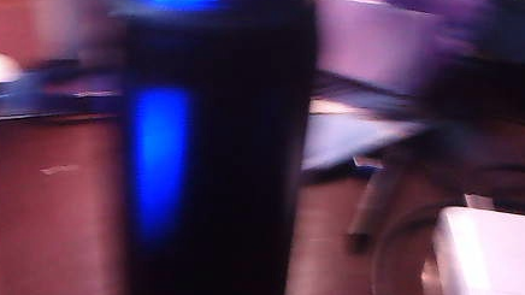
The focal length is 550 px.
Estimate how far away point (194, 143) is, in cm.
14.1
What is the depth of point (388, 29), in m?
0.41
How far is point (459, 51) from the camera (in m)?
0.45
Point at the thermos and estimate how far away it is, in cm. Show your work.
Location: (210, 157)
Opposite edges: (121, 145), (303, 148)
Apparent span = sqrt((303 - 121)^2 + (148 - 145)^2) = 182 px
Physical span: about 5.1 cm
Depth = focal length * physical span / apparent span = 550 * 5.1 / 182 = 15.4 cm
